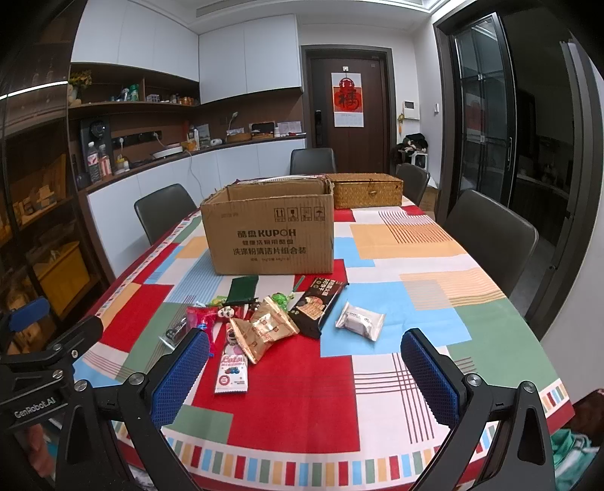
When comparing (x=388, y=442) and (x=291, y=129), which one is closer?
(x=388, y=442)

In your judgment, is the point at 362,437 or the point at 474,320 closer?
the point at 362,437

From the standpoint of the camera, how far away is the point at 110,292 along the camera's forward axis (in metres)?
0.397

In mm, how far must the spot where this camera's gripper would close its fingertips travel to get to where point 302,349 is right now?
171

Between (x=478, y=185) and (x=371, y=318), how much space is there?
5.680 feet

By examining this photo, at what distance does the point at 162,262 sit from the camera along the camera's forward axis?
504mm

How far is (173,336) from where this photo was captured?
285mm

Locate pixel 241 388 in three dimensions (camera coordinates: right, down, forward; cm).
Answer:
(-7.1, 14.1, 22.1)

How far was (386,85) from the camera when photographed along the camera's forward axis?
1.863 metres

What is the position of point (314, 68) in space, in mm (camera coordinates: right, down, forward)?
(99, -2073, 1893)

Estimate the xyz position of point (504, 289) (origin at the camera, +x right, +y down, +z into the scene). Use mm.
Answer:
(459, 67, 389)

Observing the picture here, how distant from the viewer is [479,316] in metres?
0.288

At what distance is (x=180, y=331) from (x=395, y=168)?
2529 millimetres

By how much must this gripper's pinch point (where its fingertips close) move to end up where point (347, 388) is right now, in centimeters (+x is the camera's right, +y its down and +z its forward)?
(4.6, 10.5, 9.9)

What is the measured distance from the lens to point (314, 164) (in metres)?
1.793

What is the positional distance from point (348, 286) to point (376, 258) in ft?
0.366

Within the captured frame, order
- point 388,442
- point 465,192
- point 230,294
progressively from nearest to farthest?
point 388,442
point 230,294
point 465,192

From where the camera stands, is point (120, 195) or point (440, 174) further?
point (440, 174)

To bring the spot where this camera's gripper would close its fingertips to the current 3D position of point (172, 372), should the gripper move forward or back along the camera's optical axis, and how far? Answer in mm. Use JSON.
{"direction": "back", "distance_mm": 60}

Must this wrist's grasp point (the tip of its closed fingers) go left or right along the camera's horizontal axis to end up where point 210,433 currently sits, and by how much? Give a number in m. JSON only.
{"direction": "left", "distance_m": 0.101}

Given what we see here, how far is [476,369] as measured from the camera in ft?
0.698

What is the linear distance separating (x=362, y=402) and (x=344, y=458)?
6.8 cm

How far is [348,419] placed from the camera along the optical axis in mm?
194

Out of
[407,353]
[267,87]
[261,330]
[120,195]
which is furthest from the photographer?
[267,87]

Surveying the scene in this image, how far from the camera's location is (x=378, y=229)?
0.585m

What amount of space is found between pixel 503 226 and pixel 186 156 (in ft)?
6.231

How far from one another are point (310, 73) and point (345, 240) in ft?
7.773
